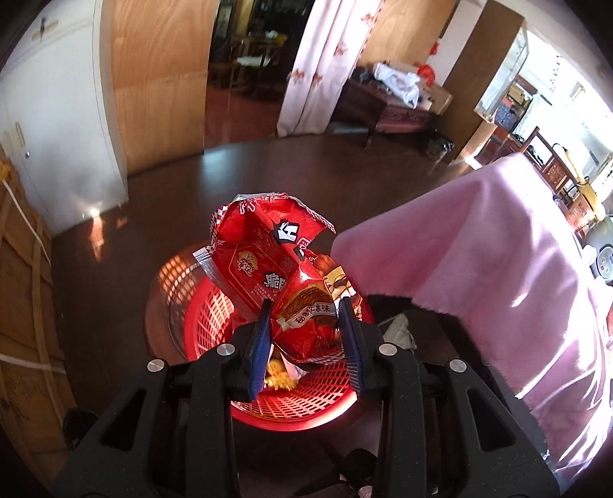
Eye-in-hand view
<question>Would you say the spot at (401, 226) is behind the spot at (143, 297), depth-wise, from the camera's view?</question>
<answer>No</answer>
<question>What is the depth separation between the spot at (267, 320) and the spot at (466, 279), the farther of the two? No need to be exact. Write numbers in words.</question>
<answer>Six centimetres</answer>
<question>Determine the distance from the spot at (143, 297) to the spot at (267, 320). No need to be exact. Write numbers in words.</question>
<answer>Eighty-two centimetres</answer>
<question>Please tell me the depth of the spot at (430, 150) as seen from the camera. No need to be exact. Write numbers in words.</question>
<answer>One hundred ninety-five centimetres</answer>
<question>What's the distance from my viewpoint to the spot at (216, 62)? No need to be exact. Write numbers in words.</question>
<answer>Two hundred twenty-three centimetres</answer>
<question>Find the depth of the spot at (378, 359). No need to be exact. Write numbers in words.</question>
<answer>Seven centimetres</answer>
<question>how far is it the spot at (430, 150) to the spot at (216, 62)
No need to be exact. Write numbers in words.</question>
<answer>Two hundred eighty-two centimetres</answer>
